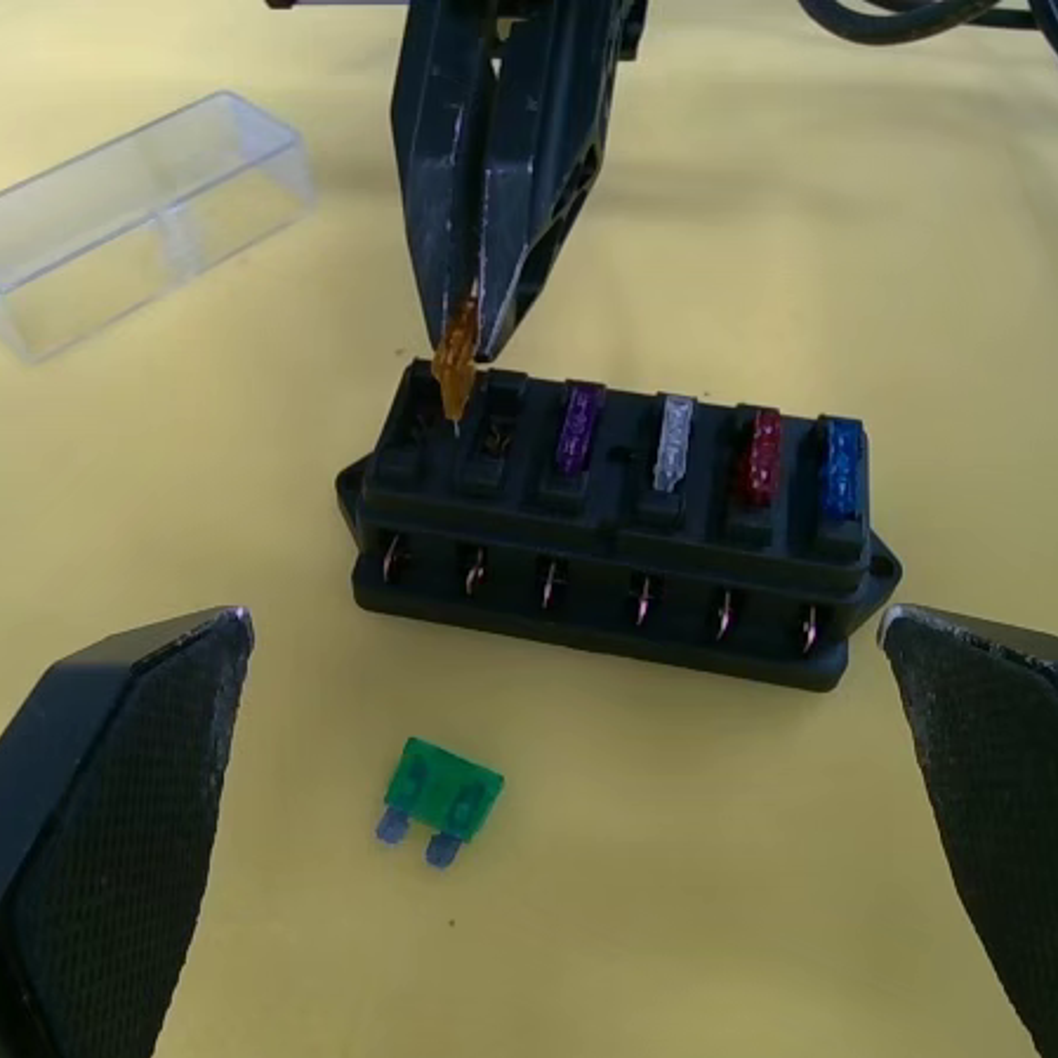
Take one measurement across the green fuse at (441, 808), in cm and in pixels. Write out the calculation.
True span ~ 1.8 cm
Edge pixels: (390, 785), (482, 827)
Span in pixels = sqrt((482 - 390)**2 + (827 - 785)**2) = 101 px
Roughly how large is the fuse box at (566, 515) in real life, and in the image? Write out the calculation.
True span ~ 11.8 cm
Edge pixels: (337, 483), (899, 563)
Span in pixels = sqrt((899 - 337)**2 + (563 - 483)**2) = 568 px
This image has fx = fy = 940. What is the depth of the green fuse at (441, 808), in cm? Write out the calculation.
Distance = focal length * true span / span in pixels = 940 * 1.8 / 101 = 16.8 cm
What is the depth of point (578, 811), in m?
0.168
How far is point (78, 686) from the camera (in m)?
0.074
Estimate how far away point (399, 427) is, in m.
0.178
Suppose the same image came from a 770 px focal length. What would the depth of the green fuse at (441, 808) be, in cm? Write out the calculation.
Distance = focal length * true span / span in pixels = 770 * 1.8 / 101 = 13.7 cm
